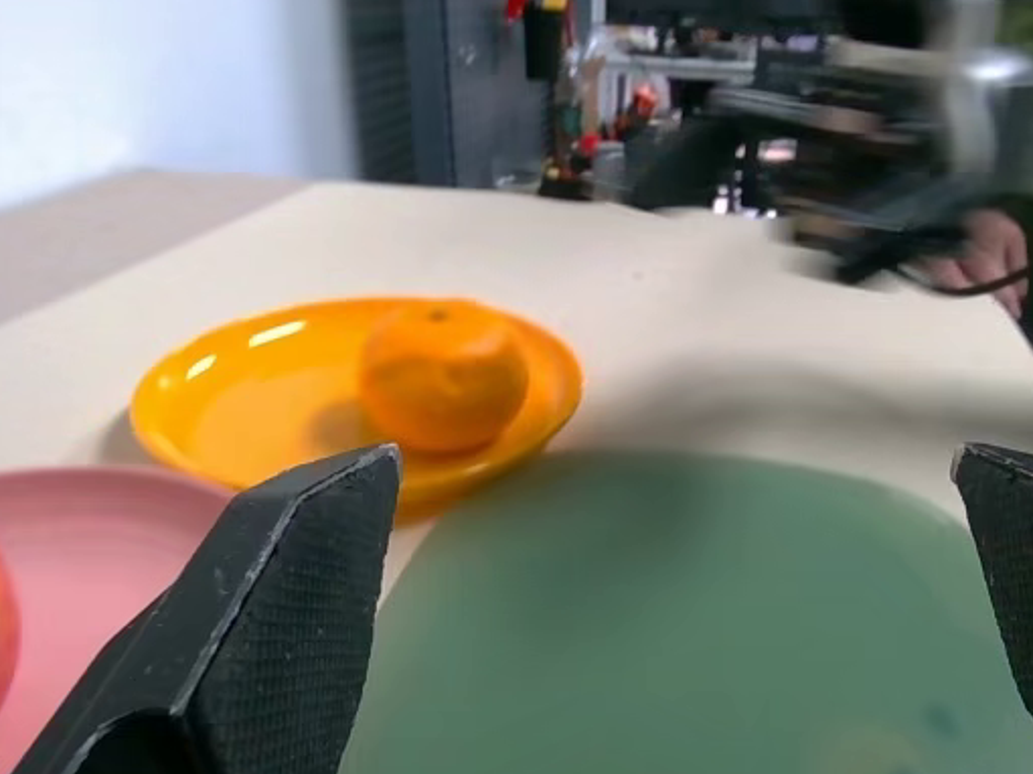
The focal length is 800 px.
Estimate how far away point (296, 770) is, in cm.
6.9
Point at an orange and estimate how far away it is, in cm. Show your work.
Location: (446, 369)
Edges: (361, 376), (527, 376)
Size in the image = 527 − 361 = 166 px
Physical size ≈ 6.9 cm
Distance from the camera = focal length × physical size / size in the image = 800 × 6.9 / 166 = 33.3 cm
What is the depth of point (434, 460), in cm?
33.3
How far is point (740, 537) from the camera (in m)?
0.302
